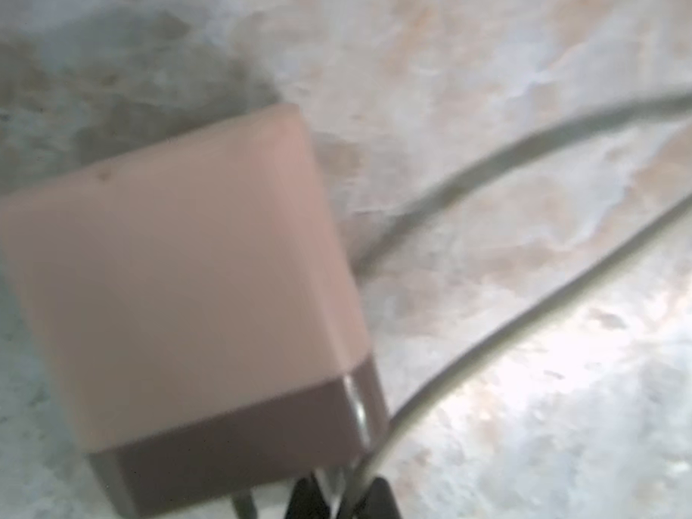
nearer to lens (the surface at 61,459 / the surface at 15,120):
The surface at 15,120.
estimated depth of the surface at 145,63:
7.7 centimetres.
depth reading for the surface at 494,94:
8.4 centimetres.
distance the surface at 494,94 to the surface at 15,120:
7.8 centimetres.
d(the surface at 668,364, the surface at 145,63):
11.2 centimetres.
